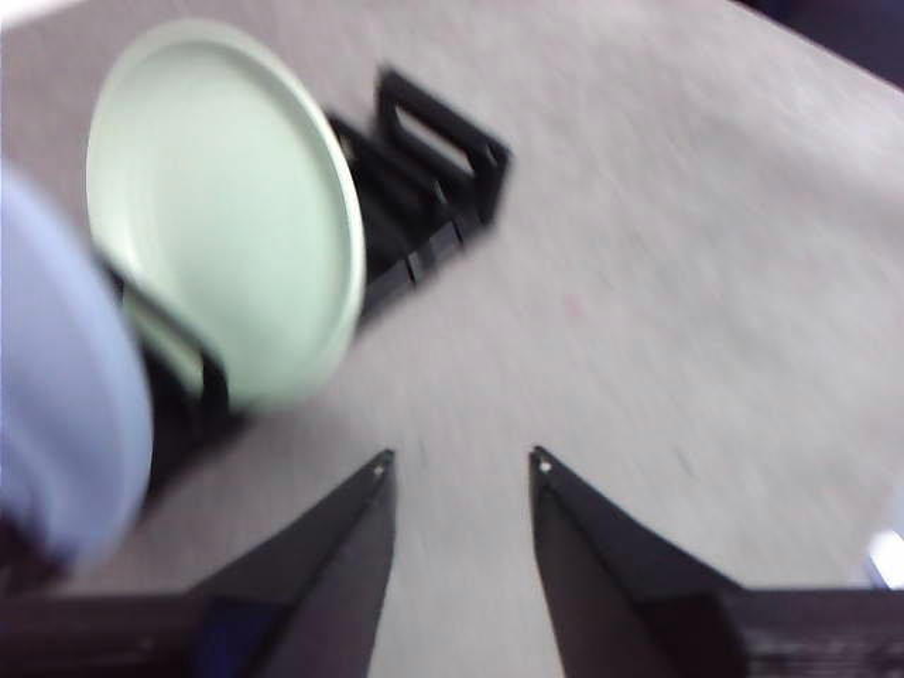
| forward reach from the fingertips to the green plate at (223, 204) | 235 mm. |
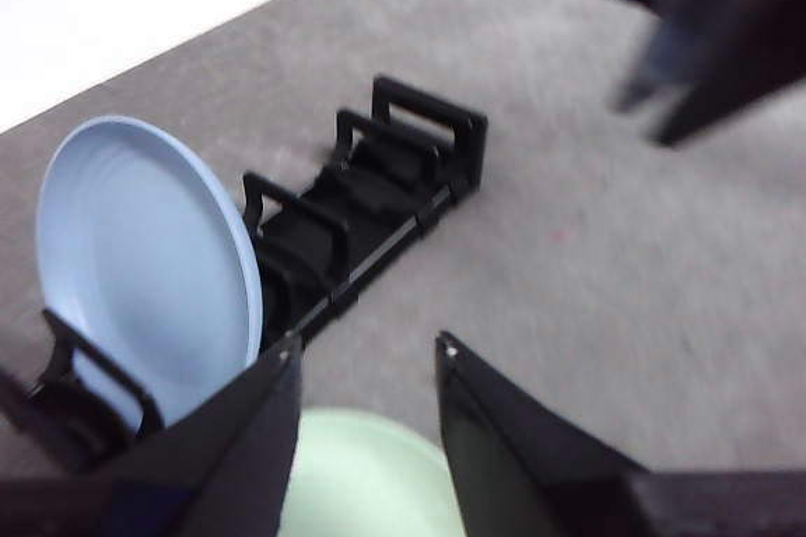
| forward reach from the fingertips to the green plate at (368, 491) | 187 mm. |
